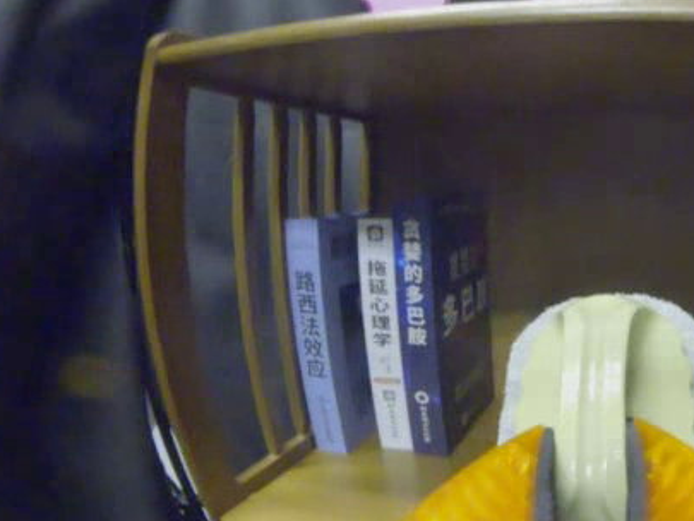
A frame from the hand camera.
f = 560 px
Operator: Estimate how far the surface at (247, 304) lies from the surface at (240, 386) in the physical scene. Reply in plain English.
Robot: A string stretched from the surface at (240, 386) to the surface at (247, 304) would measure 35.4 centimetres.
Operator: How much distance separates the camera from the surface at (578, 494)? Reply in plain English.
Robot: The distance from the camera to the surface at (578, 494) is 11.6 centimetres.
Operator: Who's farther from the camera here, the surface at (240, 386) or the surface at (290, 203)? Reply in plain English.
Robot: Of the surface at (240, 386) and the surface at (290, 203), the one with the larger depth is the surface at (240, 386).
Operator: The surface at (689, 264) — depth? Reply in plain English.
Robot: In this image, the depth of the surface at (689, 264) is roughly 48.9 centimetres.
